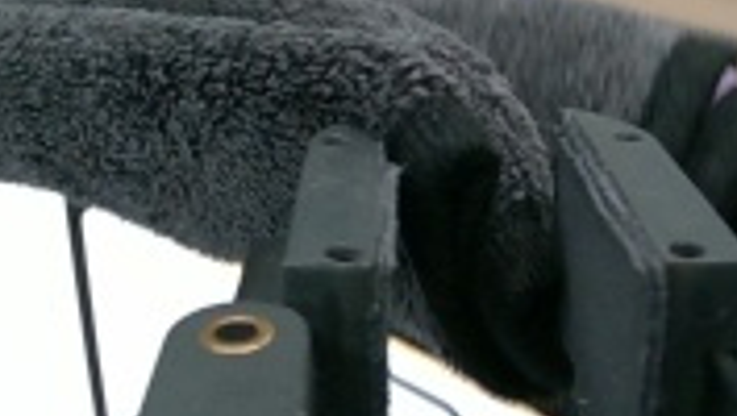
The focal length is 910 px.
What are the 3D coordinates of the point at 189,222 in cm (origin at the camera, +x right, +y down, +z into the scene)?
(-2.9, 0.2, 14.8)

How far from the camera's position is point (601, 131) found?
0.10 metres

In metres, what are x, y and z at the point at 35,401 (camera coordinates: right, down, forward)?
(-0.164, 0.094, 0.460)

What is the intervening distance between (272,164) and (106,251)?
1.496 feet

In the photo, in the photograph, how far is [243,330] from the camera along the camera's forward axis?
7.0cm

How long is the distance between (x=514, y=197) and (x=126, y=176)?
70 mm

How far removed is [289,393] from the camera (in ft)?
0.21

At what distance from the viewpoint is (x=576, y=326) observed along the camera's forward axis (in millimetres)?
96

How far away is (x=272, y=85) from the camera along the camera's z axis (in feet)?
0.43

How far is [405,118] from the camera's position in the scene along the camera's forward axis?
0.10 meters

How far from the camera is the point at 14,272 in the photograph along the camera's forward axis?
548 millimetres

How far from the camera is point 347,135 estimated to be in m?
0.10

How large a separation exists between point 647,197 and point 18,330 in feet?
1.56

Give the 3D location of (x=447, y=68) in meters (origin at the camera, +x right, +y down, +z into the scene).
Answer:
(0.010, -0.017, 0.110)

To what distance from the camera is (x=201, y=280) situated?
0.54 metres

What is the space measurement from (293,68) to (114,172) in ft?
0.13
